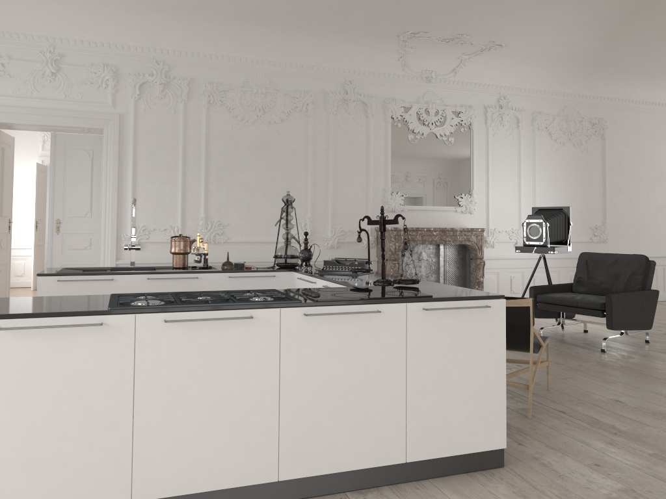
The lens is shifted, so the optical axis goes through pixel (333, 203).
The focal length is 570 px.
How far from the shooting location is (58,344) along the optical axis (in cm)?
228

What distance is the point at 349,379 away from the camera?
2.69 meters

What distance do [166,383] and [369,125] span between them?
619 cm

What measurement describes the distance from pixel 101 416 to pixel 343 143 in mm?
6087

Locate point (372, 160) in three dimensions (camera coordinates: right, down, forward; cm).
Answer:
(56, -61, 819)

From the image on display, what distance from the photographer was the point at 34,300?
263 centimetres

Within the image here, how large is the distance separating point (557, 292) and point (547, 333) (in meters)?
0.52

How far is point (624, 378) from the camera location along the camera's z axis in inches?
188

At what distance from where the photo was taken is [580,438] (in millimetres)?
3392

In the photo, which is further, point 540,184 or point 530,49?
point 540,184

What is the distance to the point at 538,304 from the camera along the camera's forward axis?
250 inches

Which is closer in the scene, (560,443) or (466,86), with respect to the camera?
(560,443)

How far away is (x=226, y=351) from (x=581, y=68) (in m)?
8.44

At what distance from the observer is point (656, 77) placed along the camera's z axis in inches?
380

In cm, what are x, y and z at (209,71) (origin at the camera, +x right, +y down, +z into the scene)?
(-161, -171, 746)

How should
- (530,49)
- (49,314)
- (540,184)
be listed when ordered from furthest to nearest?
(540,184), (530,49), (49,314)

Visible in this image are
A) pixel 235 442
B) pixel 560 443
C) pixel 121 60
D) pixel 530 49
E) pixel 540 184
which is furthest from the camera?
pixel 540 184

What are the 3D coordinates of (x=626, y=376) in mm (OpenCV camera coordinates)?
(2462, 1455, 4830)

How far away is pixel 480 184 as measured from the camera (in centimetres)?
880

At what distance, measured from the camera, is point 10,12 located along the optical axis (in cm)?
660

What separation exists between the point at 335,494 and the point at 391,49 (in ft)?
21.5

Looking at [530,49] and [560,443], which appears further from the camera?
[530,49]

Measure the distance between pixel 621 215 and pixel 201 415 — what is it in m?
9.11
